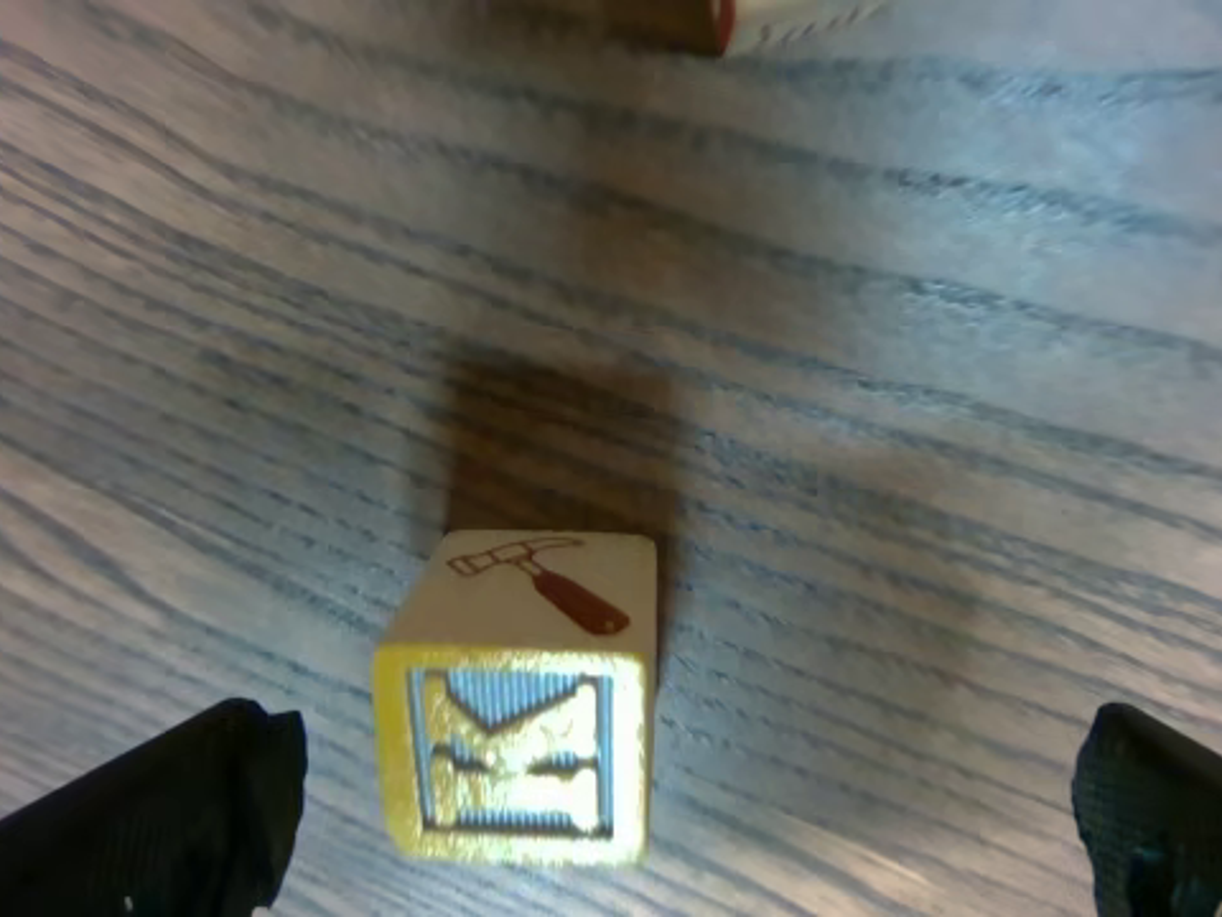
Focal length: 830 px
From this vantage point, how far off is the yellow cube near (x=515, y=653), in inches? 3.5
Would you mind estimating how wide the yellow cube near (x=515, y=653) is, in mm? 30
